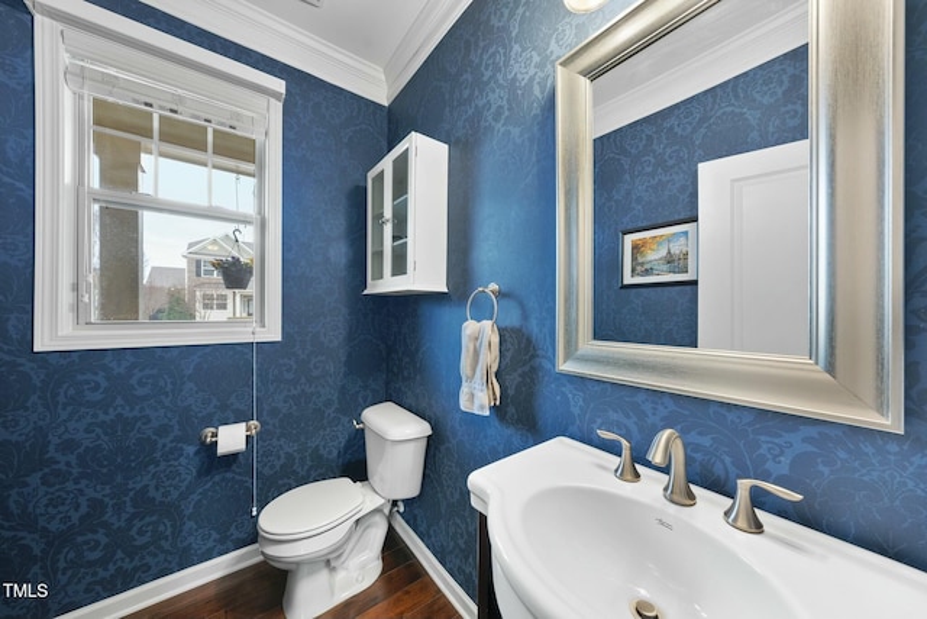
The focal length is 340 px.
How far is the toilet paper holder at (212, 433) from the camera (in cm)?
145.3
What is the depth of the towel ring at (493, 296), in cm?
117.4
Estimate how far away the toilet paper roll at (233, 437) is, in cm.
144.3
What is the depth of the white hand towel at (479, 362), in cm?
111.6
